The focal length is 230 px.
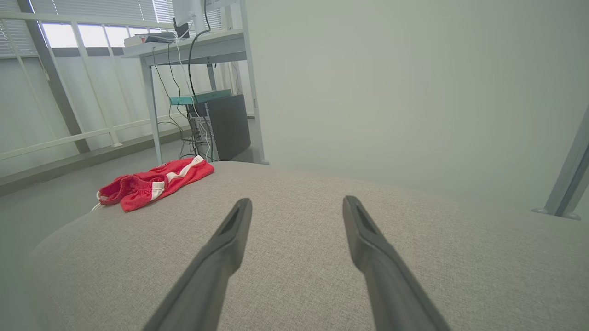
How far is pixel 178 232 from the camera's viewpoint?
14.24 inches

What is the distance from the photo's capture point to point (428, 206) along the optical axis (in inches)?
15.04

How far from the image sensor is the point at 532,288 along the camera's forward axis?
0.737 feet

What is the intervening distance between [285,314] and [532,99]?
0.719 meters

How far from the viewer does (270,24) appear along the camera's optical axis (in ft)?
2.518

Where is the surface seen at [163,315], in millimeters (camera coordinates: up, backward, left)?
(-32, -56, 33)

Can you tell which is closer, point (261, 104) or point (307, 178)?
point (307, 178)

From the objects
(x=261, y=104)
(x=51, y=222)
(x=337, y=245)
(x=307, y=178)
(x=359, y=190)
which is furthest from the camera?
(x=51, y=222)

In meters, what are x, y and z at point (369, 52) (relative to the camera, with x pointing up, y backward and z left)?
(0.387, -0.651, -0.218)

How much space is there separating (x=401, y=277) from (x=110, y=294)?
358mm

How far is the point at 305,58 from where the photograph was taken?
756 millimetres

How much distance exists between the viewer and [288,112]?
88.0cm

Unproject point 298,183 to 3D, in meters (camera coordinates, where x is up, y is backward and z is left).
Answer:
(0.005, -0.497, -0.008)

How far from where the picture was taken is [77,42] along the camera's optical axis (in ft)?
6.012

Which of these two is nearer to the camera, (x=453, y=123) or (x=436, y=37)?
(x=436, y=37)

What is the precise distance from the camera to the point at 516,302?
8.41 inches

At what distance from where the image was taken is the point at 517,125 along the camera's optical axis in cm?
54.3

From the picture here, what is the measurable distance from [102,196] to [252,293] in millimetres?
442

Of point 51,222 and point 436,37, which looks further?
point 51,222

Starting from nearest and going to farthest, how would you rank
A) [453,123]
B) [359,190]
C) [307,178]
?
[359,190], [307,178], [453,123]

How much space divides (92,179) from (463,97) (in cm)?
229.4

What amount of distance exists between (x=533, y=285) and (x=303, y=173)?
430 millimetres

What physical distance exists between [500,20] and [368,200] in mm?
528
